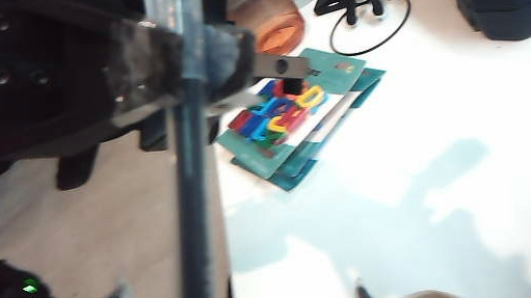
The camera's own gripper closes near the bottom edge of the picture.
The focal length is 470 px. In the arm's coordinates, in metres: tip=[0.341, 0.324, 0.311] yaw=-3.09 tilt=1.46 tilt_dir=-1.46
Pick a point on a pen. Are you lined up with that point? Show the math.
Pen: pixel (193, 206)
Where the gripper would land if lowered vertically: (240, 293)
Gap right in the image ≈ -0.002 m
Gap up in the image ≈ 0.009 m
Image right, in the arm's axes = (cos(yaw), sin(yaw)) = (cos(-3.09), sin(-3.09)) = (-0.999, -0.052)
Image up, in the arm's axes = (-sin(yaw), cos(yaw)) = (0.052, -0.999)
Move = gap right × image right + gap up × image up = -0.002 × (-0.999, -0.052) + 0.009 × (0.052, -0.999) = (0.002, -0.009) m
Target = tip + move = (0.341, 0.324) + (0.002, -0.009) = (0.343, 0.315) m
Distance to move = √(0.002² + (-0.009)²) = 0.009 m
Lined up (within 0.02 m)? 0.009 < 0.02, so yes
